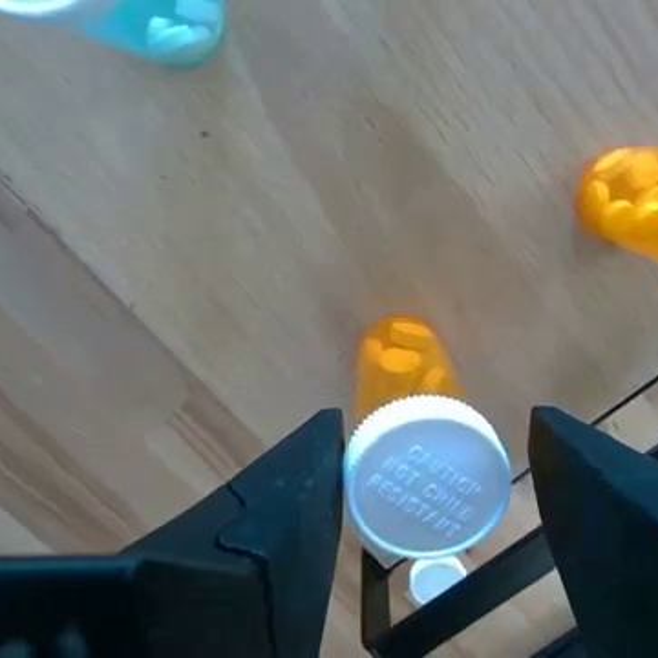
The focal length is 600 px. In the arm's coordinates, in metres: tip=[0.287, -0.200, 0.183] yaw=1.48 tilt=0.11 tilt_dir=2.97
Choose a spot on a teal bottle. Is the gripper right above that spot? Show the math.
Teal bottle: at (169, 28)
Where the gripper would land: (447, 430)
Error right in the image ≈ -0.056 m
Error up in the image ≈ 0.074 m
Image right, in the arm's axes = (cos(yaw), sin(yaw)) = (cos(1.48), sin(1.48)) = (0.091, 0.996)
Image up, in the arm's axes = (-sin(yaw), cos(yaw)) = (-0.996, 0.091)
Move = error right × image right + error up × image up = -0.056 × (0.091, 0.996) + 0.074 × (-0.996, 0.091) = (-0.079, -0.049) m
Target = tip + move = (0.287, -0.200) + (-0.079, -0.049) = (0.208, -0.249) m
Length of the move = √((-0.079)² + (-0.049)²) = 0.093 m
Lined up (within 0.02 m)? 0.093 ≥ 0.02, so no
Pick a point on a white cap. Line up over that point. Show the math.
White cap: at (419, 459)
Where the gripper would land: (447, 430)
Error right in the image ≈ -0.006 m
Error up in the image ≈ 0.004 m
Image right, in the arm's axes = (cos(yaw), sin(yaw)) = (cos(1.48), sin(1.48)) = (0.091, 0.996)
Image up, in the arm's axes = (-sin(yaw), cos(yaw)) = (-0.996, 0.091)
Move = error right × image right + error up × image up = -0.006 × (0.091, 0.996) + 0.004 × (-0.996, 0.091) = (-0.005, -0.006) m
Target = tip + move = (0.287, -0.200) + (-0.005, -0.006) = (0.282, -0.206) m
Length of the move = √((-0.005)² + (-0.006)²) = 0.008 m
Lined up before moving (within 0.02 m)? 0.008 < 0.02, so yes
